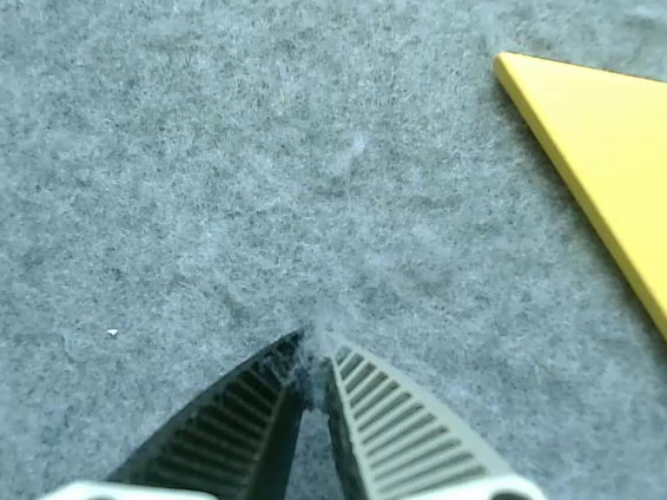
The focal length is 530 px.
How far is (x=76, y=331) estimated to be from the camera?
0.153 meters

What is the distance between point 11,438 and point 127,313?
51 millimetres

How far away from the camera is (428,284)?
134mm

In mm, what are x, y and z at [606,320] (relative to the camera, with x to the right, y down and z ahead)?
(64, 17, 125)

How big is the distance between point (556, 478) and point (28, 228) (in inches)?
6.26

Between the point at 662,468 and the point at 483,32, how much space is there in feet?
0.372

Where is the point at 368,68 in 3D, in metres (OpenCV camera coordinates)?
(0.009, -0.048, 0.144)

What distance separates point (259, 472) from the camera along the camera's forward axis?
0.088m

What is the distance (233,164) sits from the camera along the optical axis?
14.8 centimetres

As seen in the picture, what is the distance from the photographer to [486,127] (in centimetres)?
13.6

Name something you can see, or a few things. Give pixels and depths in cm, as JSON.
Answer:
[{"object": "yellow triangle", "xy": [632, 155], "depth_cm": 12.1}]

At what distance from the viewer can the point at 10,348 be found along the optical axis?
0.157 m

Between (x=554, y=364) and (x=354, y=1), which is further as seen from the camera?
(x=354, y=1)

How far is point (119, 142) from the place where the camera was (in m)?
0.157

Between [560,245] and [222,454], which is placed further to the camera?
[560,245]

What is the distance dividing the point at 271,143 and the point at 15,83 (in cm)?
8.6

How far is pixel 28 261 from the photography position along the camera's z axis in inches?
6.27

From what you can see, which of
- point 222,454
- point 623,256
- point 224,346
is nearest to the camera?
point 222,454
